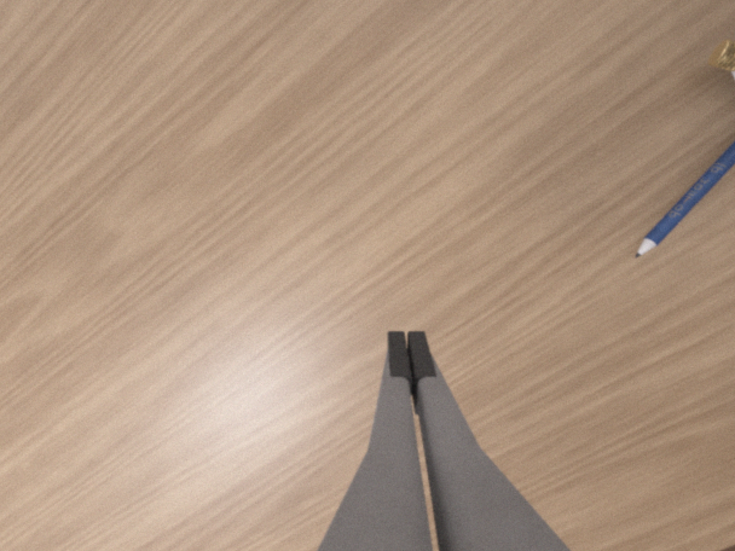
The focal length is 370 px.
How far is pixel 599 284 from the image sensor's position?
224 millimetres

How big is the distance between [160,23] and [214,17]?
0.039 meters

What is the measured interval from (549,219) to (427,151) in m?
0.085

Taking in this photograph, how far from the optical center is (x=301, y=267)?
25.4 centimetres

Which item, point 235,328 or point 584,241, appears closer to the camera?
point 584,241

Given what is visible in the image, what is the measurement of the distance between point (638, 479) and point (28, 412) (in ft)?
1.513

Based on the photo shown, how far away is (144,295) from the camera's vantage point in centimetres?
27.8

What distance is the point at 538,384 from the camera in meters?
0.238

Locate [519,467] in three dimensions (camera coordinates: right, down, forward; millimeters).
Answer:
(102, 128, 248)

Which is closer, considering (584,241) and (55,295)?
(584,241)

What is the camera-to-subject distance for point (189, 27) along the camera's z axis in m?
0.245

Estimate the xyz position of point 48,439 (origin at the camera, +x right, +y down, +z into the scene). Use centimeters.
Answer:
(-26.5, 13.7, 31.2)

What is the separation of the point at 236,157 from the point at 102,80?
0.112 meters

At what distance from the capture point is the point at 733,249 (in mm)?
210

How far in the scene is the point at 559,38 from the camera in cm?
21.0

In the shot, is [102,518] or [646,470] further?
[102,518]

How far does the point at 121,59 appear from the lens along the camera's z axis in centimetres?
25.6
